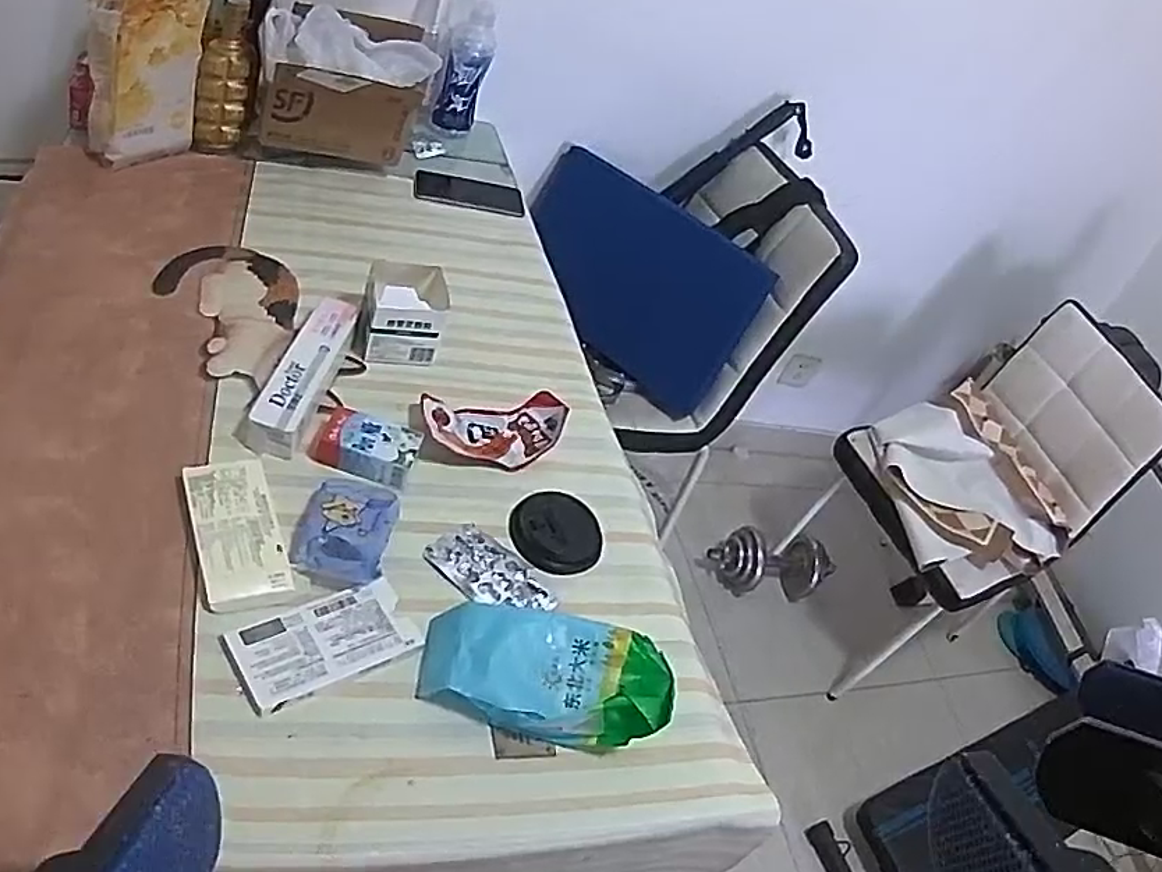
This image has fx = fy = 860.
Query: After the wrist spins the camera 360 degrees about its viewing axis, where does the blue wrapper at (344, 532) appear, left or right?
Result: left
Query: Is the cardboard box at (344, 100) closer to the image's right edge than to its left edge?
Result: no
